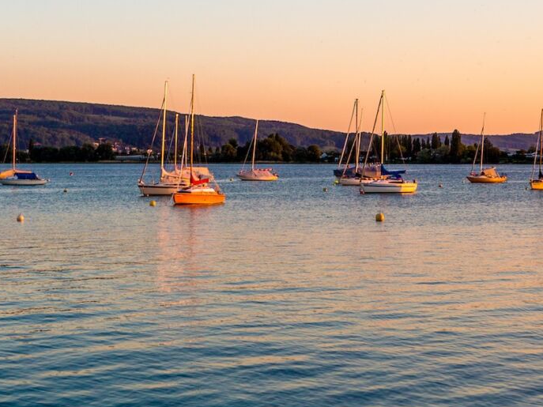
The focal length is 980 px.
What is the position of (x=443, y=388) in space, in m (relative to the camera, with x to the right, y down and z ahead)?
(3.40, 3.67, 20.22)

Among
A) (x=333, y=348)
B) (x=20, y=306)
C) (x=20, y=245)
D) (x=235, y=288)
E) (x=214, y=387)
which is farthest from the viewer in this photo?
(x=20, y=245)

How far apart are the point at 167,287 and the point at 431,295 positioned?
30.1 ft

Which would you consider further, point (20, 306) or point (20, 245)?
point (20, 245)

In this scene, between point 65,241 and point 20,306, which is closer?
point 20,306

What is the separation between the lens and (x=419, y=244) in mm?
56552

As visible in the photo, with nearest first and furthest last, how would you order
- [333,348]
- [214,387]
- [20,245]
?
[214,387]
[333,348]
[20,245]

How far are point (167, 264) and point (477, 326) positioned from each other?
60.7ft

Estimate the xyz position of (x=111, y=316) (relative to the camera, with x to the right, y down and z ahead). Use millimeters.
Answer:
(-4611, 3271, 28280)

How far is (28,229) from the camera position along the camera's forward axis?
65.7 meters

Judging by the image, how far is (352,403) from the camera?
18.9m

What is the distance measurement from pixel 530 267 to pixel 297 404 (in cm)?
2778

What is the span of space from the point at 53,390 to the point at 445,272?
25157 mm

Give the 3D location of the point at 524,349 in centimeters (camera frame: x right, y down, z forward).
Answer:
(604, 350, 2461)

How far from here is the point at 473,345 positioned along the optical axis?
2489 cm

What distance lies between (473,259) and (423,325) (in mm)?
20254

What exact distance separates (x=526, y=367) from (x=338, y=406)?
5.89 metres

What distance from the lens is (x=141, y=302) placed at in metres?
31.3

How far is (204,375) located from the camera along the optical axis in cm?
2081

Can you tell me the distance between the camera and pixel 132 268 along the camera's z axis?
137ft

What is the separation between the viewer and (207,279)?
3800 centimetres

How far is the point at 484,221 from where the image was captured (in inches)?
3157
